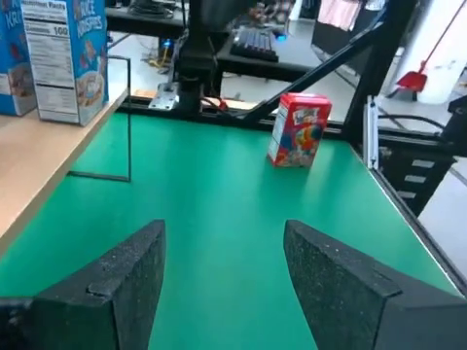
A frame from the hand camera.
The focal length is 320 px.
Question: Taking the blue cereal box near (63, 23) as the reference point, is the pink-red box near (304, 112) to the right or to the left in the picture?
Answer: right

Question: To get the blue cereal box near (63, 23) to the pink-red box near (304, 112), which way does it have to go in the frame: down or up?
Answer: down

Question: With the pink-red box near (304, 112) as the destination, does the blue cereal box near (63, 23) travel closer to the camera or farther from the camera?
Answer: farther

